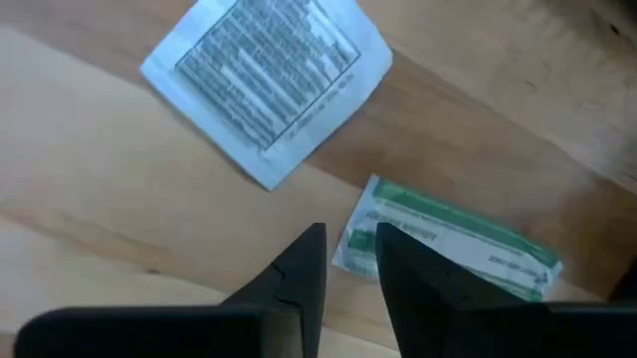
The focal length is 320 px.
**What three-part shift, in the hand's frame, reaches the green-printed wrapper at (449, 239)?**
Right by 0.039 meters, down by 0.011 meters, forward by 0.015 meters.

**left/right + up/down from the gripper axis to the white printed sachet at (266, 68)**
Left by 0.029 meters, up by 0.053 meters.

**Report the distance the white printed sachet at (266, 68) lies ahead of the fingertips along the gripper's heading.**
0.012 meters.

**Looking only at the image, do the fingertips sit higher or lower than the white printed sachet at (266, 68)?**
Lower.

